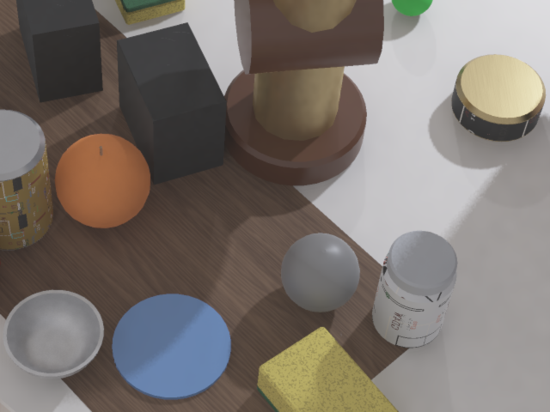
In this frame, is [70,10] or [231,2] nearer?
[70,10]

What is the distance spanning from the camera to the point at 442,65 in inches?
54.71

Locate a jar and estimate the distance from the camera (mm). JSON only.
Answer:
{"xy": [414, 288], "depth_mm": 1127}

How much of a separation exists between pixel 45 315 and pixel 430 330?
0.321 metres

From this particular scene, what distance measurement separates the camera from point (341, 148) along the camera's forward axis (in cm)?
127.8

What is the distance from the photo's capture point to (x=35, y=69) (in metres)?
1.295

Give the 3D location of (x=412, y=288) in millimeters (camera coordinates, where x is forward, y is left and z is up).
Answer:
(1128, -109, -66)

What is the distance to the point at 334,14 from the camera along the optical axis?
1.131m

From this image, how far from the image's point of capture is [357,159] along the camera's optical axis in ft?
4.321

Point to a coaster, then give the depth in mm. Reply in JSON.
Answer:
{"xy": [171, 347], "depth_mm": 1186}

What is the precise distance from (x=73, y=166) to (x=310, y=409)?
29.0 centimetres

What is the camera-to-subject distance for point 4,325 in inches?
45.69

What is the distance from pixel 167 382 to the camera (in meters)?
1.166

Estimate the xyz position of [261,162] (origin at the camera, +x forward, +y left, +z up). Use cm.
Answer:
(127.3, 1.2, 3.9)

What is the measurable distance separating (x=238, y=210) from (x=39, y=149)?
0.657 ft

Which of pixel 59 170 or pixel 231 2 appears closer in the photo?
pixel 59 170

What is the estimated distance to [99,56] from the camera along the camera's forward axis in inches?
51.31

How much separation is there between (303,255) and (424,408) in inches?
6.32

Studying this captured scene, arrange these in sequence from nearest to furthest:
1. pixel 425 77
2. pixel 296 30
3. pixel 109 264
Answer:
pixel 296 30
pixel 109 264
pixel 425 77
